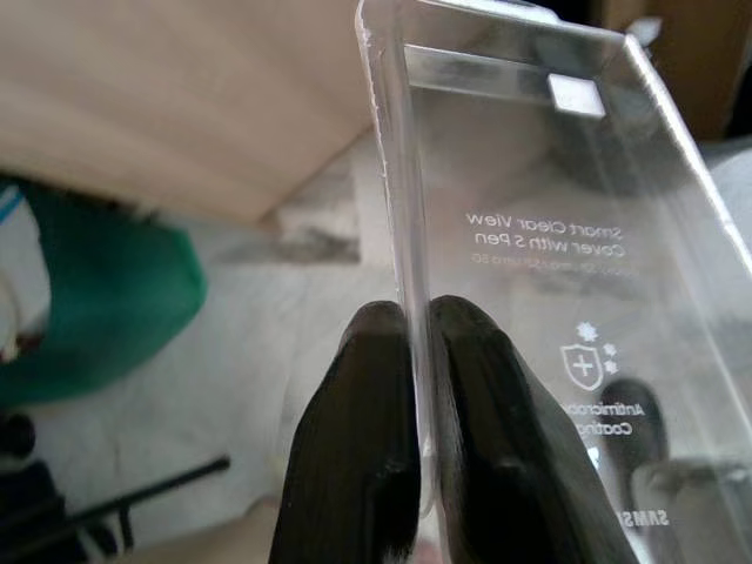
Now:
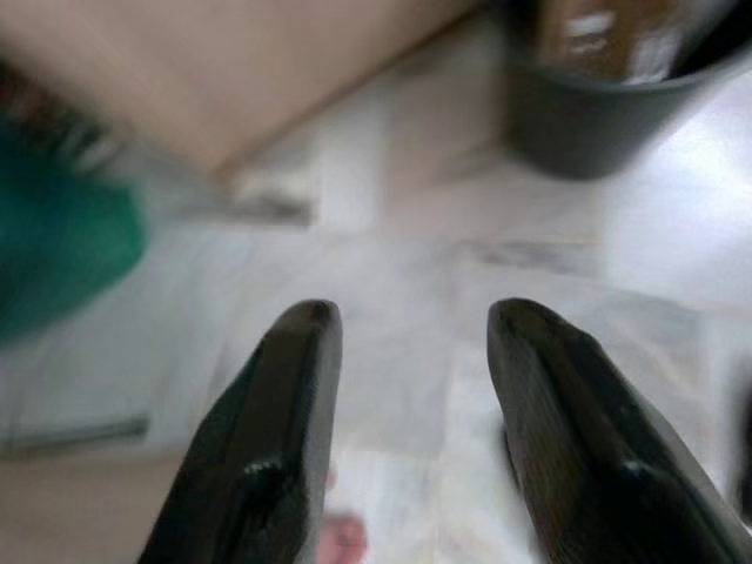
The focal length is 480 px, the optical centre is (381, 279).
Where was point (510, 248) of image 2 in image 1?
[569, 273]
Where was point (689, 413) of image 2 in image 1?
out of view
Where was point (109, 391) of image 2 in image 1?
[188, 432]
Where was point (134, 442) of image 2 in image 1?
[219, 481]
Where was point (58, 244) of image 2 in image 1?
[126, 306]
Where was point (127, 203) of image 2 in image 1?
[184, 254]
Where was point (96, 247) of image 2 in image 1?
[161, 301]
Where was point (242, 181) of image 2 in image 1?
[288, 222]
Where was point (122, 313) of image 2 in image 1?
[192, 358]
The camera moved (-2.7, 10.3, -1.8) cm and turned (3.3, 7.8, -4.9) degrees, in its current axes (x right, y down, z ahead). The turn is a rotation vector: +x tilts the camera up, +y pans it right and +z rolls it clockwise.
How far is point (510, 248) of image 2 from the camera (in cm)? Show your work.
Match in image 1: (569, 273)
Lens distortion: small
With the camera's turn undone = (569, 273) rotated by (-3.3, -7.8, 4.9) degrees = (496, 313)
Shift in y = 313 − 248 = 65 px
Pixels from centre = 313 − 279 = 34 px
Depth = (focal length × move down − pixels from centre × move ahead) ÷ shift = (480 × 10.3 − 34 × (-1.8)) ÷ 65 = (4944 − (-61.2)) ÷ 65 = 5005.2 ÷ 65 = 77.0 cm
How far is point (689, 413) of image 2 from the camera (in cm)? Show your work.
Match in image 1: out of view, so can't triangulate
Depth by eye ≈ 61.8 cm
